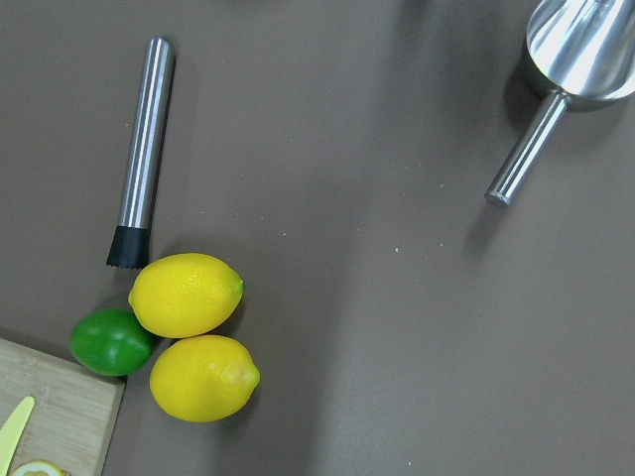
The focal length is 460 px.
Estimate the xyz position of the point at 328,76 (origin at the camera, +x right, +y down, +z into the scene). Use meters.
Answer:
(0.009, -0.140, 0.402)

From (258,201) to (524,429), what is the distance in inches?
11.34

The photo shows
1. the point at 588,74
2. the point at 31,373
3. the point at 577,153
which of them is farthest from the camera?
the point at 31,373

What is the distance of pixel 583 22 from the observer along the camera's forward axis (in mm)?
353

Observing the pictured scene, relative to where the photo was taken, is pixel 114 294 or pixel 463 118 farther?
pixel 114 294

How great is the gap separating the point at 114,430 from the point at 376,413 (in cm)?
23.2

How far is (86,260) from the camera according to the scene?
41.9 centimetres

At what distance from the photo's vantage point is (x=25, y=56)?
0.44 meters

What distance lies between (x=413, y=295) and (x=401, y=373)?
65 millimetres

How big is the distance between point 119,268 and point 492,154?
0.34 metres

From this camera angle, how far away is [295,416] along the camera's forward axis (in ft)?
1.27

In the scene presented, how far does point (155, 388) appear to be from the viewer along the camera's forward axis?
352 mm

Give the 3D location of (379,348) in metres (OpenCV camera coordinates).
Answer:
(0.051, 0.094, 0.383)

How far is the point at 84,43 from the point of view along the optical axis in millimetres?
432

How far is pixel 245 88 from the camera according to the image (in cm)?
41.0

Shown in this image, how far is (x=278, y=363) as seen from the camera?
392 millimetres

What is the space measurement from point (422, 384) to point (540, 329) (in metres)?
0.10

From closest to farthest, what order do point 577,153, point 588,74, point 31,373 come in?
point 588,74, point 577,153, point 31,373

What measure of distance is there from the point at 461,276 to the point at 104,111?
353 mm

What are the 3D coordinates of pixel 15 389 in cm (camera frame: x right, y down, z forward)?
(-26.7, 13.5, 40.2)

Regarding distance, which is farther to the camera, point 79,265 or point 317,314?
point 79,265

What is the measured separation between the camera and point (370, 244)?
389mm
